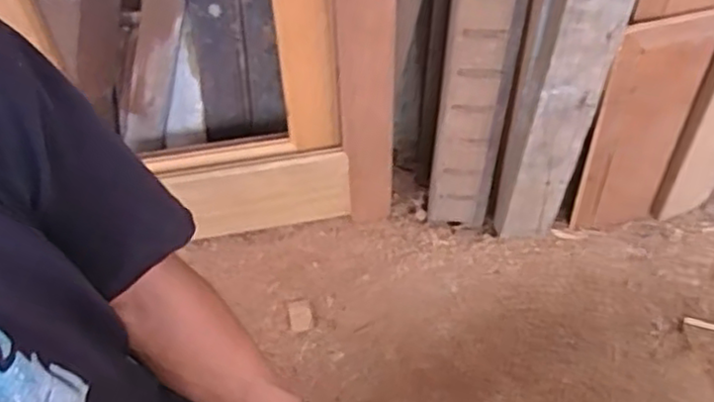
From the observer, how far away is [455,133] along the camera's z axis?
4.529 ft

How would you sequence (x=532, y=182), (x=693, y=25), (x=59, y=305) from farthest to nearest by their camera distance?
(x=532, y=182) → (x=693, y=25) → (x=59, y=305)

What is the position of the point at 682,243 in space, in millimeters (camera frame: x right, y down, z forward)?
(755, 97, 1557)

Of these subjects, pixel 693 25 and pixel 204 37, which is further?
pixel 204 37

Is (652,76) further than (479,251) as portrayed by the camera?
No

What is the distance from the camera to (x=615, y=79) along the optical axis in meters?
1.23

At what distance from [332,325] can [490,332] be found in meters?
0.34

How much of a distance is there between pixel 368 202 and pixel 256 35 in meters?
0.44

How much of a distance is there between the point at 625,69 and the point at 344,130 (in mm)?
554

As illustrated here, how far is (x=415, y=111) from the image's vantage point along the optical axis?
1657 mm

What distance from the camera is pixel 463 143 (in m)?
1.38

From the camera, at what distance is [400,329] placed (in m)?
1.44

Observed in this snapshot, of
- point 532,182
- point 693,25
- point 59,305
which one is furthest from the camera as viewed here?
point 532,182

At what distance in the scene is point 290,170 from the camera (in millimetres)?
1412

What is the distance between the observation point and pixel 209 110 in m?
1.59

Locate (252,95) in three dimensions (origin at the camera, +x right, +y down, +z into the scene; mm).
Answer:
(-239, -242, 1541)

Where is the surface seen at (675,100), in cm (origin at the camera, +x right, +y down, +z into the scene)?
(60.6, -19.1, 127.6)

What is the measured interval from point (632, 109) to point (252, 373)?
1.01 m

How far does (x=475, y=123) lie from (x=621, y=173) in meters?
0.34

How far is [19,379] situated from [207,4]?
1269mm

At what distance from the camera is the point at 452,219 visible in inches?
61.01

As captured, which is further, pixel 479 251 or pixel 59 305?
pixel 479 251

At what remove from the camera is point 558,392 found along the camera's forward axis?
4.610ft
